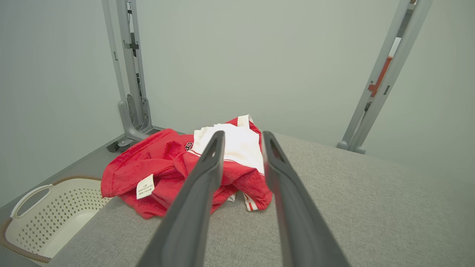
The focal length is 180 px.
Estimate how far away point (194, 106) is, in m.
0.906
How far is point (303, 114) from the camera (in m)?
0.768
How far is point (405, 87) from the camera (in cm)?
61.3
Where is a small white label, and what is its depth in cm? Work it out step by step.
Pixel: (145, 186)
Edges: (136, 187), (154, 185)
Size in pixels = sqrt((154 - 136)**2 + (187 - 185)**2) = 18 px
True size ~ 2.8 cm
Distance = focal length * true size / size in pixels = 180 * 2.8 / 18 = 28.0 cm
